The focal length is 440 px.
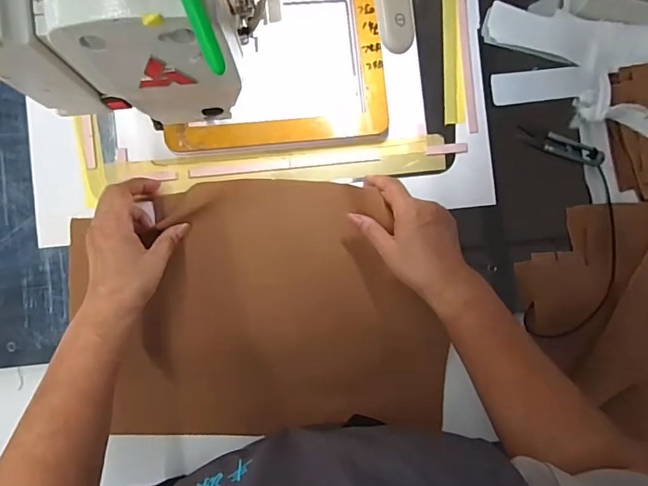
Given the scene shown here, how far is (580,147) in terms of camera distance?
20.45 inches

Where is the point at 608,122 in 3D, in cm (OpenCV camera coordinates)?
(34.2, -14.5, 53.4)

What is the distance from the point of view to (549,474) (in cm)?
29.1

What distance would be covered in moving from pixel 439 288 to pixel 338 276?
4.61 inches

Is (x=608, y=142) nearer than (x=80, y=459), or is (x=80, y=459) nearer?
(x=80, y=459)

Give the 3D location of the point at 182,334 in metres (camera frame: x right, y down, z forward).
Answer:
(-0.152, 0.098, 0.470)

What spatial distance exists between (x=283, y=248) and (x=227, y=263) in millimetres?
63

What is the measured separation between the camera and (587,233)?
0.502 m

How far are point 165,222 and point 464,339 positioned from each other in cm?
32.1

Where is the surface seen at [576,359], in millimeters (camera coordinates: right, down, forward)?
(284, 131, 498)

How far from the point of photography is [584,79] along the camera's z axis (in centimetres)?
51.4

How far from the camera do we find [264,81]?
0.498 meters

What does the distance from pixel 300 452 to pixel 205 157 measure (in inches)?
12.80

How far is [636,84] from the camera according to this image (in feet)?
1.712

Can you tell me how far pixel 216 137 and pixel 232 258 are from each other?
12.9 centimetres

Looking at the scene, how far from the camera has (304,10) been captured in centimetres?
49.4

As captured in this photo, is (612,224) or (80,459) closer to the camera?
(80,459)

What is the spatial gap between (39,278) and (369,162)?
0.377 metres

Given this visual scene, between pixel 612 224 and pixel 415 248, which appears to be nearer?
pixel 415 248

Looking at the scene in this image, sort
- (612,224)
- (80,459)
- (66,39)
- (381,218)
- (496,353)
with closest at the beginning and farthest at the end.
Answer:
(66,39)
(80,459)
(496,353)
(381,218)
(612,224)

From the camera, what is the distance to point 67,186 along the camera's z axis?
1.531 feet

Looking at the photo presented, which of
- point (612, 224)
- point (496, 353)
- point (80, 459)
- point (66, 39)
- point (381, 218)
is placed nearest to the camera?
point (66, 39)

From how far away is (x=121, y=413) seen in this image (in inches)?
18.33
